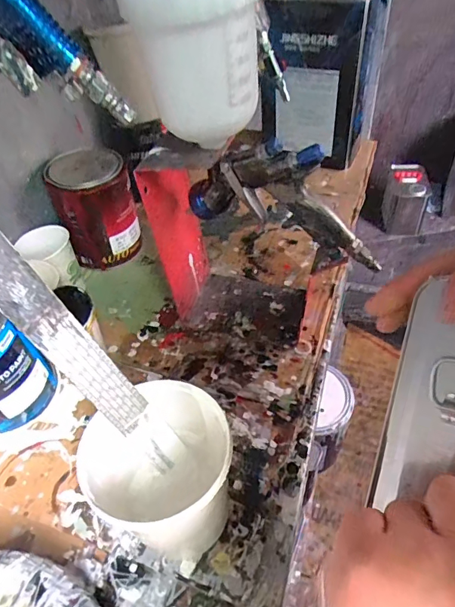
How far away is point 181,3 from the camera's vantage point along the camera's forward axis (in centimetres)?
30.8

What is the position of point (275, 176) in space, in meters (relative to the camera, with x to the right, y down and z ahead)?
(0.045, -0.118, 0.417)

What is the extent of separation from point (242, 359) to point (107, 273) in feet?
0.816

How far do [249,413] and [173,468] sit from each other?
0.106 meters

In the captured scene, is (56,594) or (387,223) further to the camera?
(387,223)

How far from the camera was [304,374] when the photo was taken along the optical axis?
0.500 m

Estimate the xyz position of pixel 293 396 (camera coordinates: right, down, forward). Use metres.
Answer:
(0.072, 0.101, 0.480)

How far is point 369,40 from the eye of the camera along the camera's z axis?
0.690 m

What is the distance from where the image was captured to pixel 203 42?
1.061ft

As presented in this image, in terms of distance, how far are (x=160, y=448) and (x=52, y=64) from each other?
300 millimetres

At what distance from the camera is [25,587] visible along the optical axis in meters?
0.318

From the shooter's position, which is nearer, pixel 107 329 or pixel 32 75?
pixel 32 75

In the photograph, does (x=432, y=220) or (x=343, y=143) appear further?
(x=432, y=220)

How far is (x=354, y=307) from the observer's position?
1.665 metres

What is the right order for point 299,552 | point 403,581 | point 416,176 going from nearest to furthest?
point 403,581 < point 299,552 < point 416,176

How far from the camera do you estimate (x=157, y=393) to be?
1.198 feet

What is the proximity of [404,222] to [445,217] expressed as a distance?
6.49 inches

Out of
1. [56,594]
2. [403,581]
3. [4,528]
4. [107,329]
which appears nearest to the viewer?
[403,581]

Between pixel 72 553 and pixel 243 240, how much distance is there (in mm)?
453

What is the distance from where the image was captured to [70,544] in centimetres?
39.7

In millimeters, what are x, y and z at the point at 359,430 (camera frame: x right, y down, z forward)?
(421, 408, 1413)

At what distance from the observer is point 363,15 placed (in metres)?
0.624

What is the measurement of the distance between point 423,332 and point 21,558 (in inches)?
13.19
